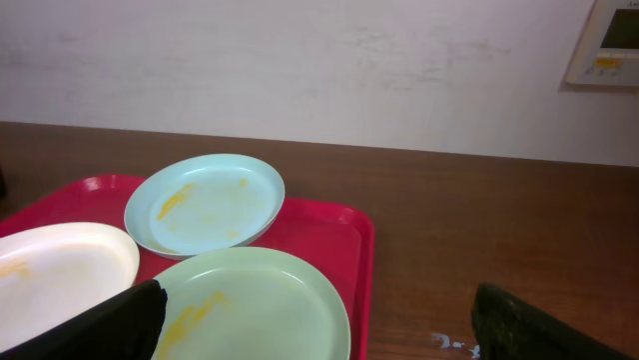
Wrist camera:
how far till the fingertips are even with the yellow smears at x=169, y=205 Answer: 28.3 centimetres ahead.
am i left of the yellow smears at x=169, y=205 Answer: No
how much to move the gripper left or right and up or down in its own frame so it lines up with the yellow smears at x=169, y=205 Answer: It's 18.8 centimetres to the left and 12.8 centimetres down.
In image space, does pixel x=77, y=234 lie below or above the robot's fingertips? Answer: Pixel x=77, y=234 appears above the robot's fingertips in the 2D image.
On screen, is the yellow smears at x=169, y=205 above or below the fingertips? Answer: In the photo, the yellow smears at x=169, y=205 is above the fingertips.
